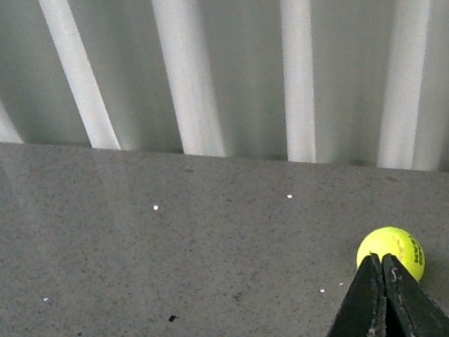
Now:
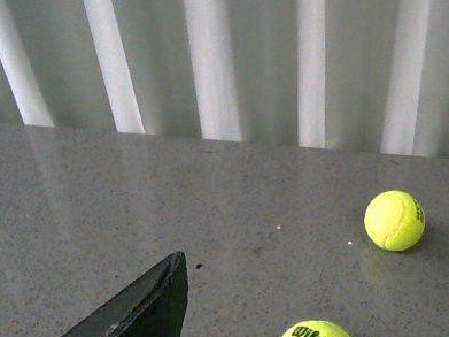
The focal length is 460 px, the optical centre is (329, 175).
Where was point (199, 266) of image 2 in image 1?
[172, 318]
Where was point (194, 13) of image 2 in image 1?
[165, 20]
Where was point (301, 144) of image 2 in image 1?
[290, 158]
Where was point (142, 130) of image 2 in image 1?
[118, 145]
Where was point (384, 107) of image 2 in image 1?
[380, 118]
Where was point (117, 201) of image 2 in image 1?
[86, 236]
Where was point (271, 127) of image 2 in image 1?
[257, 139]
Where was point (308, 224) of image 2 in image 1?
[295, 261]
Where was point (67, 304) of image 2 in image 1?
out of view
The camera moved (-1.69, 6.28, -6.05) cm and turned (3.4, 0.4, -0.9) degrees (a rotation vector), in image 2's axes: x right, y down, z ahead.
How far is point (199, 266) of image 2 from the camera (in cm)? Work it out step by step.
Match in image 1: (172, 318)
Lens distortion: small
With the camera's turn undone = (172, 318) rotated by (-3.4, -0.4, 0.9) degrees = (163, 346)
Disparity in y = 346 − 266 = 80 px
Pixels from centre = 346 − 175 = 171 px
Depth = (focal length × move down − pixels from centre × move ahead) / disparity = (460 × 6.28 − 171 × (-6.05)) / 80 = (2888.8 − (-1034.55)) / 80 = 3923.35 / 80 = 49.0 cm
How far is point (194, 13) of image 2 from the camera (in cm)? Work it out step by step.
Match in image 1: (165, 20)
Lens distortion: small
With the camera's turn undone = (165, 20) rotated by (-3.4, -0.4, 0.9) degrees = (167, 47)
Disparity in y = 47 − 13 = 34 px
Pixels from centre = 47 − 175 = -128 px
Depth = (focal length × move down − pixels from centre × move ahead) / disparity = (460 × 6.28 − (-128) × (-6.05)) / 34 = (2888.8 − 774.4) / 34 = 2114.4 / 34 = 62.2 cm
